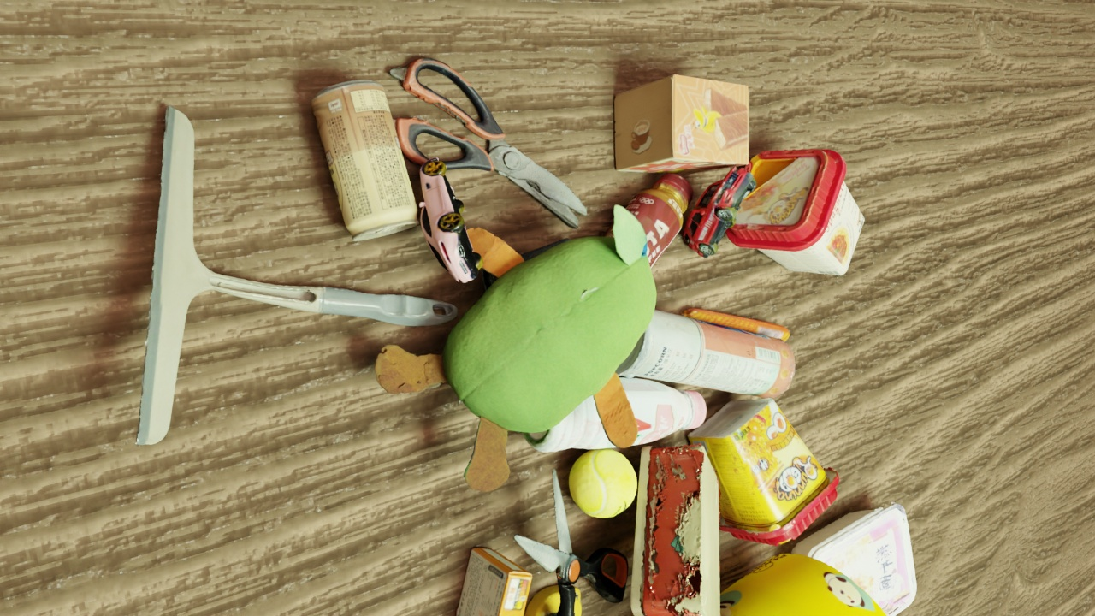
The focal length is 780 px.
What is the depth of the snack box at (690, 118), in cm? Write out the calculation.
Edge pixels: (614, 123), (749, 123)
True size ≈ 13.2 cm
Apparent size = 749 - 614 = 135 px
Depth = focal length × true size / apparent size = 780 × 13.2 / 135 = 76.3 cm
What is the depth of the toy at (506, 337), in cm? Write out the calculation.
Edge pixels: (482, 229), (482, 491)
True size ≈ 21.8 cm
Apparent size = 491 - 229 = 262 px
Depth = focal length × true size / apparent size = 780 × 21.8 / 262 = 64.9 cm
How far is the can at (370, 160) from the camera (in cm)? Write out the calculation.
Edge pixels: (343, 82), (385, 235)
True size ≈ 12.6 cm
Apparent size = √((385 - 343)² + (235 - 82)²) = 159 px
Depth = focal length × true size / apparent size = 780 × 12.6 / 159 = 61.8 cm
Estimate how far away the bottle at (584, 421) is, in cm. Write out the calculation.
Edge pixels: (526, 438), (706, 413)
True size ≈ 17.6 cm
Apparent size = √((706 - 526)² + (438 - 413)²) = 182 px
Depth = focal length × true size / apparent size = 780 × 17.6 / 182 = 75.4 cm
